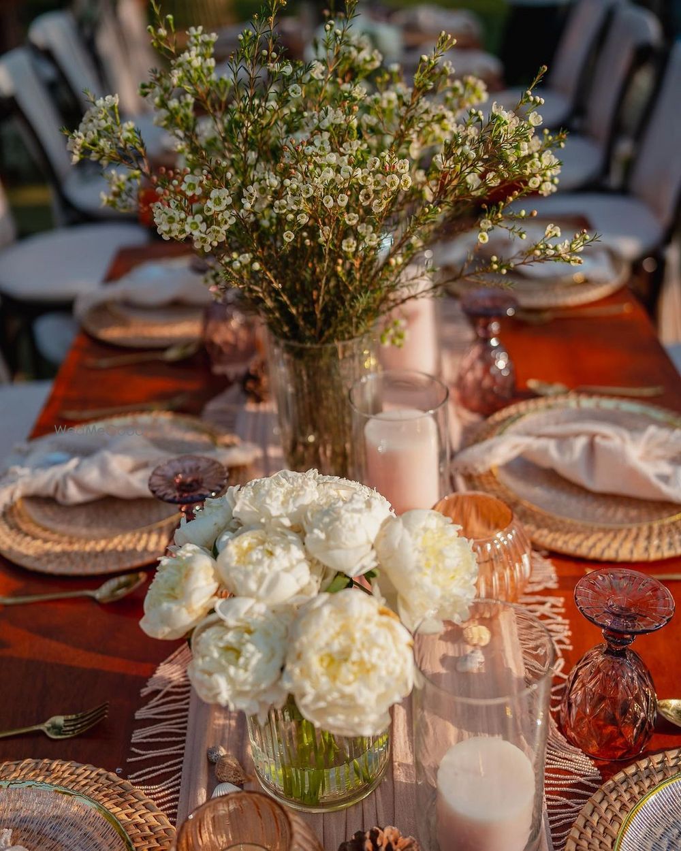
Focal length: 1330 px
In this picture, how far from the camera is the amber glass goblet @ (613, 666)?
4.2 feet.
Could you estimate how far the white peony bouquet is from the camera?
3.6 feet.
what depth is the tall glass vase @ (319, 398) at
5.2 feet.
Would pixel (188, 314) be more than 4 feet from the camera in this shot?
Yes.
